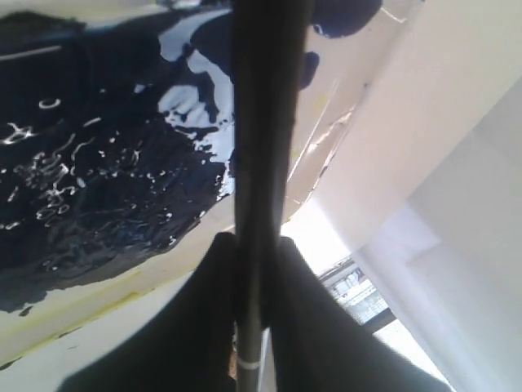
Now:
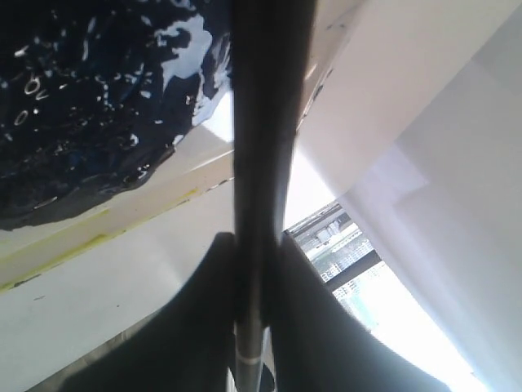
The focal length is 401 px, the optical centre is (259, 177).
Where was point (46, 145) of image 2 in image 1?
[103, 224]
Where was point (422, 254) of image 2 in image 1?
[436, 312]
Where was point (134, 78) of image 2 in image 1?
[175, 172]
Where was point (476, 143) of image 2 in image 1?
[483, 205]
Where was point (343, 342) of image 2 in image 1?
on the gripper
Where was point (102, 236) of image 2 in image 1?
[134, 293]
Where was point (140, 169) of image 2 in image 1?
[171, 237]
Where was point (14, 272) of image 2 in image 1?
[60, 324]
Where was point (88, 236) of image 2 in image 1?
[123, 293]
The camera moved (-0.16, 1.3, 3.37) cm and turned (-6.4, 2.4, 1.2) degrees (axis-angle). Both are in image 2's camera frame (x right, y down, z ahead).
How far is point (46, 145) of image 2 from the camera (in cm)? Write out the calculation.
Same point in image 1: (103, 224)
Lens distortion: small
Corrected for the turn = (103, 224) rotated by (6.4, -2.4, -1.2) degrees = (85, 183)
Shift in x = 85 - 46 = 39 px
Pixels from centre = 85 - 259 = -174 px
Depth = (focal length × move right - pixels from centre × move ahead) / shift = (401 × (-0.16) - (-174) × 3.37) / 39 = (-64.16 - (-586.38)) / 39 = 522.22 / 39 = 13.4 cm
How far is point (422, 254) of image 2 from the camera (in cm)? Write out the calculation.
Same point in image 1: (436, 312)
Lens distortion: small
Corrected for the turn = (436, 312) rotated by (6.4, -2.4, -1.2) degrees = (414, 259)
Shift in x = 414 - 422 = -8 px, too small to triangulate
Depth ≈ 61.8 cm
